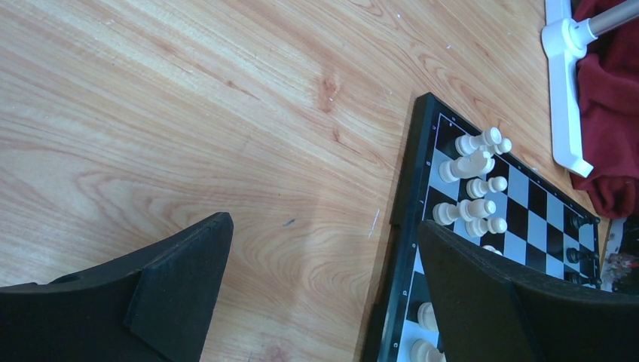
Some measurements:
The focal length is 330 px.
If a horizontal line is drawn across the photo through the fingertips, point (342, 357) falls below it.
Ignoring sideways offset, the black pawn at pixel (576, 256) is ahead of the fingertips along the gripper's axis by 74mm.
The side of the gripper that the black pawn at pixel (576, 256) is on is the right.
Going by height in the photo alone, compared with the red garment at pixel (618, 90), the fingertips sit lower.
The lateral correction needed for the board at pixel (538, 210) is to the right.
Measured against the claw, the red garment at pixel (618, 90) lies right.
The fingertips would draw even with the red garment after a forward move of 238mm.
